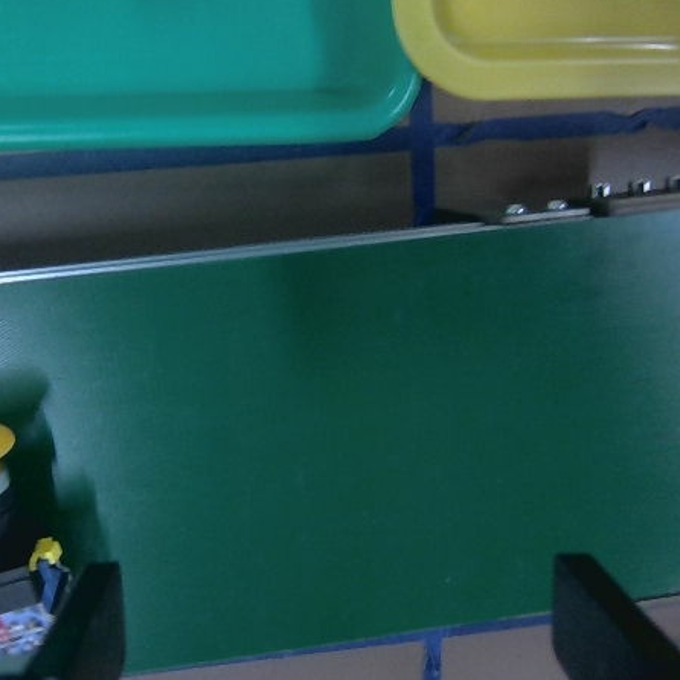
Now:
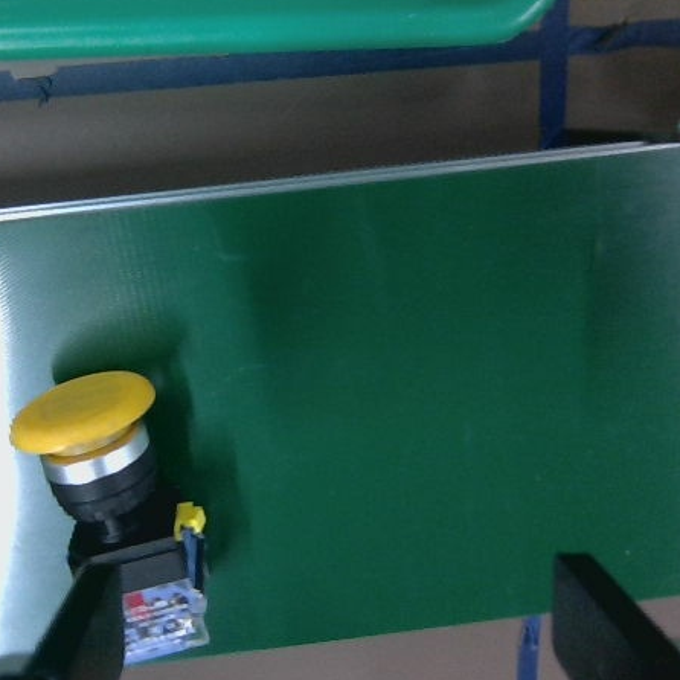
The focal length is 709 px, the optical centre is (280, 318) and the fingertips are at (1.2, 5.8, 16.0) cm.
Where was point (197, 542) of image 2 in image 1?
[60, 572]
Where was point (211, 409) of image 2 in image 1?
[71, 455]
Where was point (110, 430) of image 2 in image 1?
out of view
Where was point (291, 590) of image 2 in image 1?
[149, 617]
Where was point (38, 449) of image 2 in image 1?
out of view
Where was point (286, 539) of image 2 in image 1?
[142, 570]
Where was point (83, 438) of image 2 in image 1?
out of view
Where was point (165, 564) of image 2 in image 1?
[20, 591]
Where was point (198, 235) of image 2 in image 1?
[61, 306]
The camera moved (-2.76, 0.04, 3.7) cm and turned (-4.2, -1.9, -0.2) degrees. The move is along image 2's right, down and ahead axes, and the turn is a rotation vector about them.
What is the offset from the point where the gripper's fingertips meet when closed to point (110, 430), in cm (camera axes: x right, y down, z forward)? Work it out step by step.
Match in image 1: out of view, so can't triangulate
Estimated depth ≈ 18.4 cm
Right of the camera = (x - centre x) × depth / focal length = (110 - 280) × 18.4 / 709 = -4.4 cm
Down from the camera = (y - centre y) × depth / focal length = (430 - 318) × 18.4 / 709 = 2.9 cm
From the fingertips = (right, down, depth) - fingertips = (-4.4, 2.9, 18.4) - (1.2, 5.8, 16.0) = (-5.6, -2.9, 2.4) cm
Between the fingers? no
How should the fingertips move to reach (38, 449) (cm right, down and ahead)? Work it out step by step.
Match in image 1: out of view, so can't triangulate
Estimated depth ≈ 18.1 cm
Right of the camera = (x - centre x) × depth / focal length = (38 - 280) × 18.1 / 709 = -6.2 cm
Down from the camera = (y - centre y) × depth / focal length = (449 - 318) × 18.1 / 709 = 3.3 cm
From the fingertips = (right, down, depth) - fingertips = (-6.2, 3.3, 18.1) - (1.2, 5.8, 16.0) = (-7.4, -2.5, 2.1) cm
Between the fingers? no
